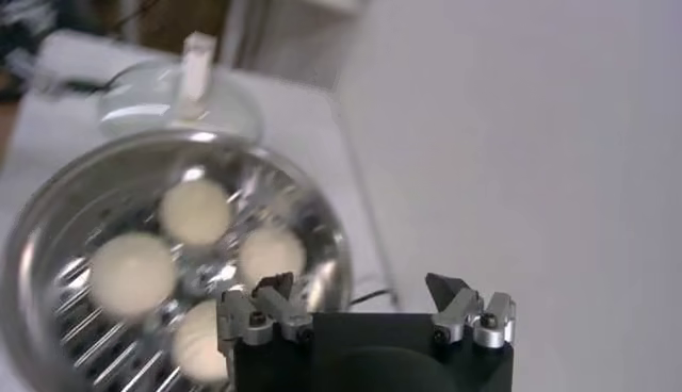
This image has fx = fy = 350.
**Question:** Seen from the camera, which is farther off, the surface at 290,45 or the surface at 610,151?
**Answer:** The surface at 290,45.

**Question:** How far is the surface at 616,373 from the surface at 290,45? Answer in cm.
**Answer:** 120.6 centimetres.

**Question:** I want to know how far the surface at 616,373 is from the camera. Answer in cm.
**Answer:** 35.6 centimetres.

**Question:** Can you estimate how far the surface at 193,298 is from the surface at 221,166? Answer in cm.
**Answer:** 16.2 centimetres.

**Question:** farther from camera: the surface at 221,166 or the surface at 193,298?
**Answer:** The surface at 221,166.

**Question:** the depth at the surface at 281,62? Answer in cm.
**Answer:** 127.5 centimetres.

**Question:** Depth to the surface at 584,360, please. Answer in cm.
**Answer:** 38.2 centimetres.

